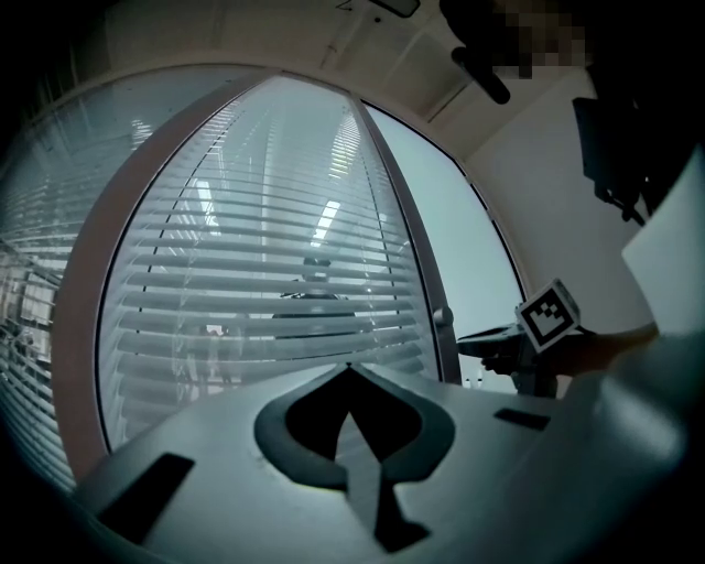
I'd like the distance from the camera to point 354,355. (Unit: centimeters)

The camera is 21.3 centimeters from point 354,355.

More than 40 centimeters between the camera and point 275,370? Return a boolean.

false

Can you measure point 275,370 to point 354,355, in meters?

About 0.100 meters apart.

